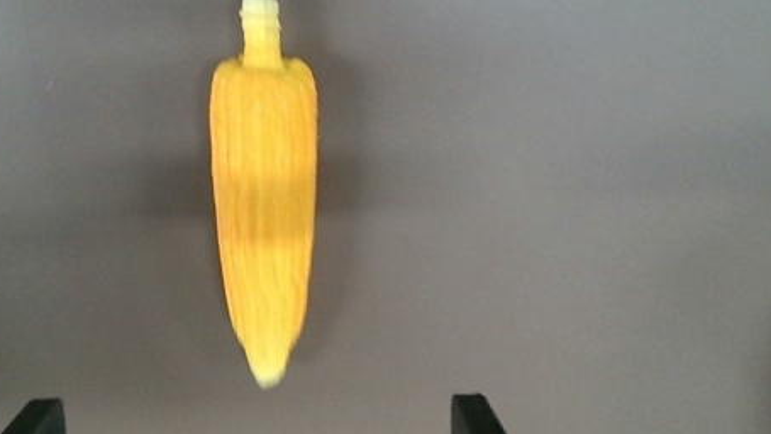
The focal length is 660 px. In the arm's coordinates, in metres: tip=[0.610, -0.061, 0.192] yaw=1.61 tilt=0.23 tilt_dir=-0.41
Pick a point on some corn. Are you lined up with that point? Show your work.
Corn: pixel (263, 102)
Where the gripper would land: (311, 182)
Error right in the picture ≈ -0.020 m
Error up in the picture ≈ 0.041 m
Picture right, in the arm's axes = (cos(yaw), sin(yaw)) = (cos(1.61), sin(1.61)) = (-0.039, 0.999)
Picture up, in the arm's axes = (-sin(yaw), cos(yaw)) = (-0.999, -0.039)
Move = error right × picture right + error up × picture up = -0.020 × (-0.039, 0.999) + 0.041 × (-0.999, -0.039) = (-0.040, -0.022) m
Target = tip + move = (0.610, -0.061) + (-0.040, -0.022) = (0.570, -0.083) m
Distance to move = √((-0.040)² + (-0.022)²) = 0.046 m
Lined up (within 0.02 m)? 0.046 ≥ 0.02, so no
